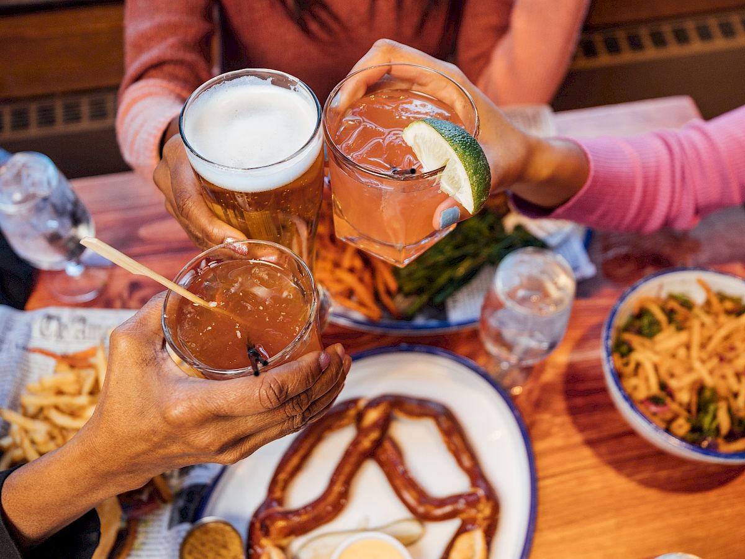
the lime wedge garnish distance from viewpoint:
0.485 m
distance from the lime wedge garnish at <454, 159> to the water glass at <525, 312>:
0.193 m
the short cocktail glass at <386, 159> camera distance:
0.525 m
lens-to-wooden stirrer stick distance:
0.482 m
distance from camera to the water glass at <525, 312>:
0.645 m
the spot at pixel <405, 395> z-depth:
0.670 m
depth of the spot at pixel <514, 312>:
0.650 m
the spot at pixel <614, 278> depth:
0.738 m
